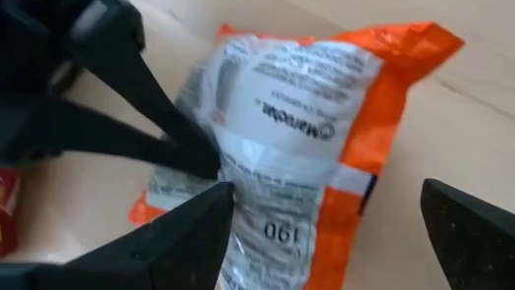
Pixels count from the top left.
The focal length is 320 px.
Sideways adjustment for the red Maruchan noodle packet at (1, 178) (millimetres)? A rough figure will do.
left: 187
How far away along the pointing direction is the red Maruchan noodle packet at (1, 178) from the gripper fingertips (millimetres)? A rough figure will do. Number only.
72
